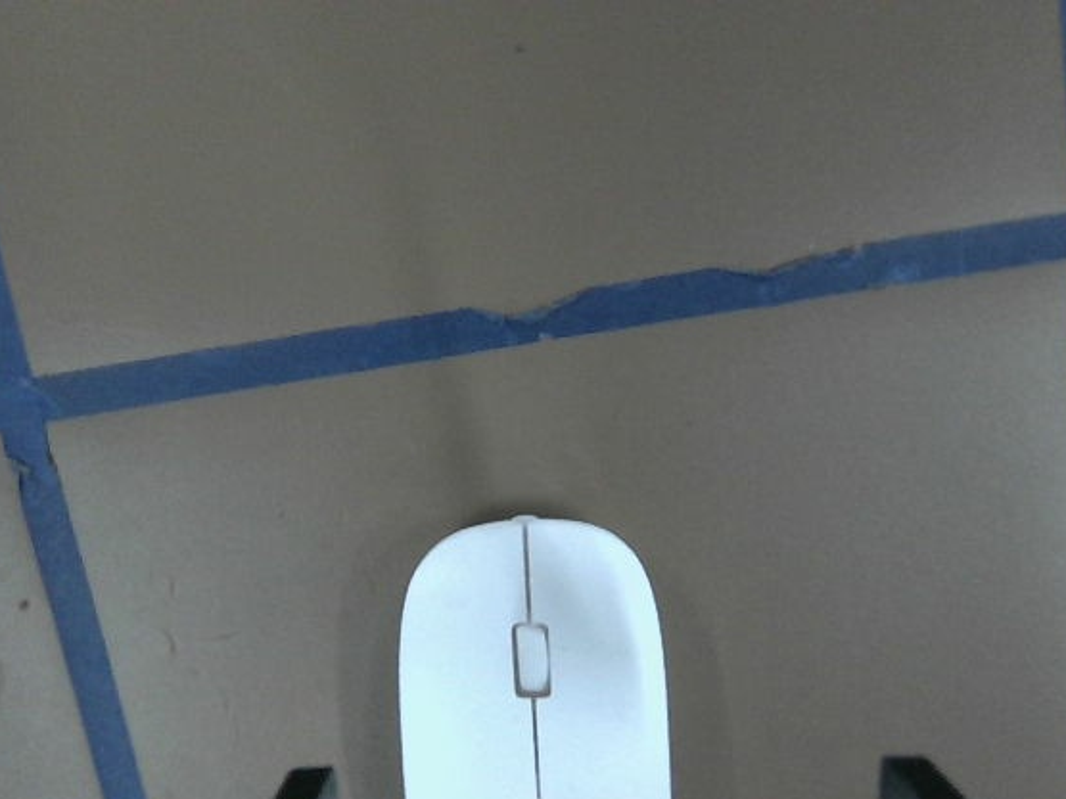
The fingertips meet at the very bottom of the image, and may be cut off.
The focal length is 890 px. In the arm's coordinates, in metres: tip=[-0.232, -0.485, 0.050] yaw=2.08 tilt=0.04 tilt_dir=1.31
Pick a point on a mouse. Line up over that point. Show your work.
Mouse: pixel (530, 662)
Going straight down, the gripper lands at: (591, 722)
Error right in the picture ≈ -0.013 m
Error up in the picture ≈ 0.013 m
Picture right, in the arm's axes = (cos(yaw), sin(yaw)) = (cos(2.08), sin(2.08)) = (-0.487, 0.873)
Picture up, in the arm's axes = (-sin(yaw), cos(yaw)) = (-0.873, -0.487)
Move = error right * picture right + error up * picture up = -0.013 * (-0.487, 0.873) + 0.013 * (-0.873, -0.487) = (-0.005, -0.018) m
Goal = tip + move = (-0.232, -0.485) + (-0.005, -0.018) = (-0.237, -0.503) m
Length of the move = sqrt((-0.005)^2 + (-0.018)^2) = 0.019 m
Lined up to begin with (within 0.02 m)? 0.019 < 0.02, so yes
